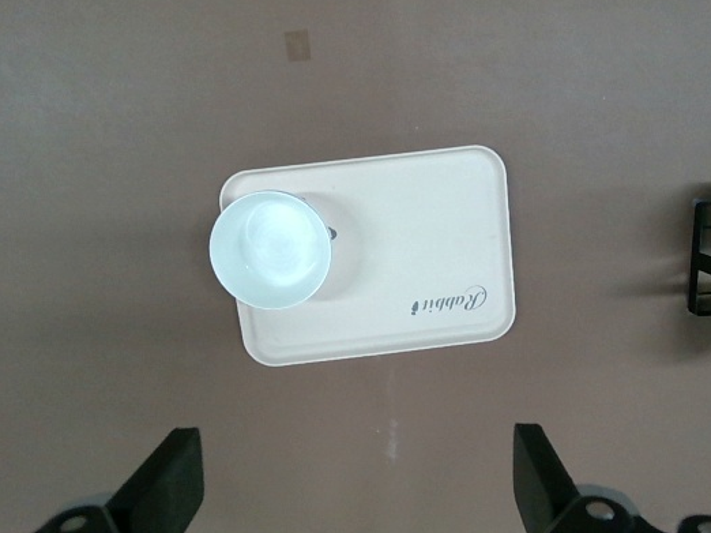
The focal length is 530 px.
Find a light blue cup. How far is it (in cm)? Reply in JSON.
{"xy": [270, 247], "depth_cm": 55.9}
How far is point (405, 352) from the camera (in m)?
0.60
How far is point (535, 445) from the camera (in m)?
0.13
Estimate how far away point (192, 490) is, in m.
0.14
